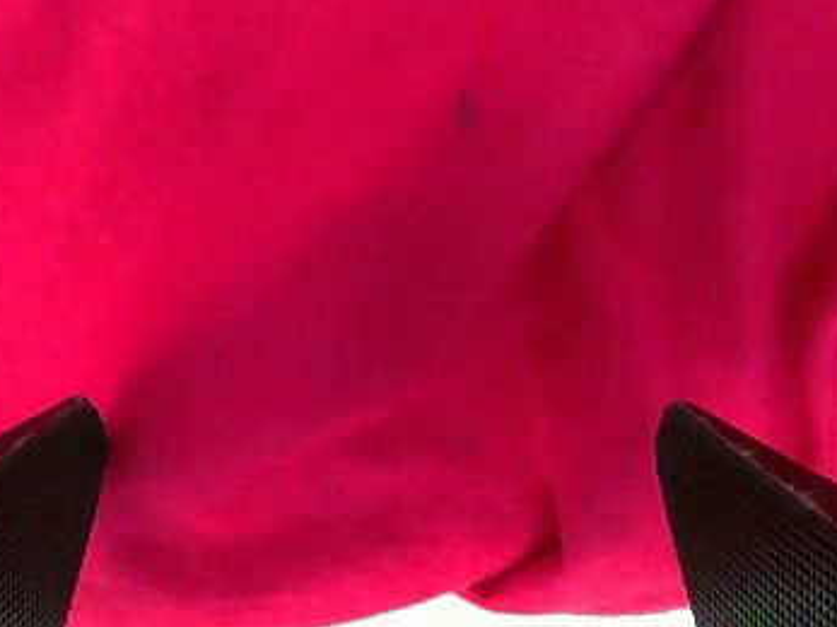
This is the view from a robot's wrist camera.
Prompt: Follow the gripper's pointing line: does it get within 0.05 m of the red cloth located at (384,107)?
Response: yes

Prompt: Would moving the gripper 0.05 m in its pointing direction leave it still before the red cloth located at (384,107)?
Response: no

